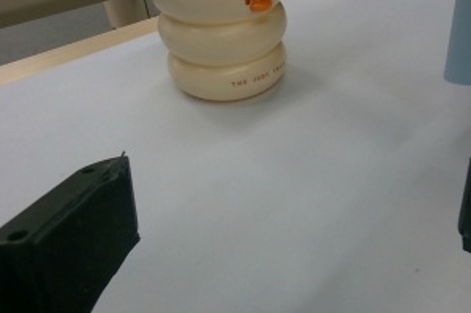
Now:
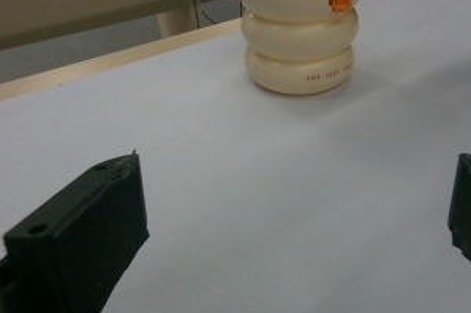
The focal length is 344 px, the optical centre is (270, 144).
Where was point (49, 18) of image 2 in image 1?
out of view
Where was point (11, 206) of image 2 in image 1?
out of view
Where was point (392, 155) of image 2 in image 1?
[323, 166]
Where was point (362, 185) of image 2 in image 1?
[289, 204]
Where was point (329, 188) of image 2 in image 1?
[253, 211]
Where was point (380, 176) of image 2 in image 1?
[308, 191]
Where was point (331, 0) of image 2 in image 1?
out of view
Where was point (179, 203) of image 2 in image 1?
hidden
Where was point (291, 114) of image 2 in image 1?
[219, 124]
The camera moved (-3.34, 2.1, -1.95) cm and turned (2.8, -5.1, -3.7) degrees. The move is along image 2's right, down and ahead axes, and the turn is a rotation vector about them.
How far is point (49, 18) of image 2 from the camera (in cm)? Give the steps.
Match in image 1: out of view, so can't triangulate
Depth ~ 141.0 cm
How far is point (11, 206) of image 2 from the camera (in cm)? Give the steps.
Match in image 1: out of view, so can't triangulate
Depth ~ 21.8 cm
